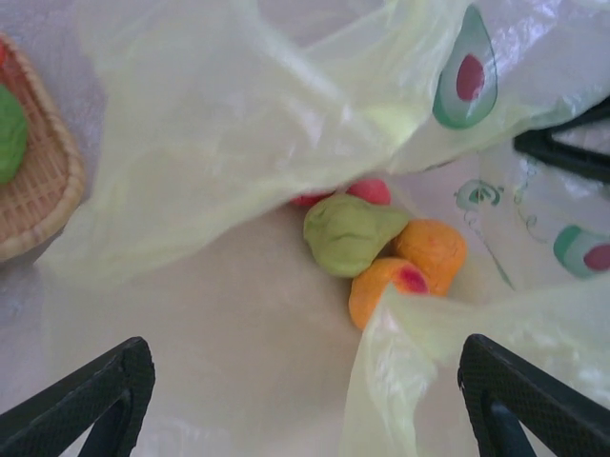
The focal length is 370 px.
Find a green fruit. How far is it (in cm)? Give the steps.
Location: (13, 123)
Endpoints: (13, 96), (13, 176)
Span in pixels = 176 - 96 = 80 px
Physical span ≈ 4.8 cm
Distance = focal length · physical span / span in pixels = 370 · 4.8 / 80 = 22.2 cm
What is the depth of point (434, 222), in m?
0.324
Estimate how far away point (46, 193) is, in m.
0.241
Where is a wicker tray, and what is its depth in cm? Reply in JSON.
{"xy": [39, 200], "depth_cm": 23.9}
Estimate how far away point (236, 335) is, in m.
0.272
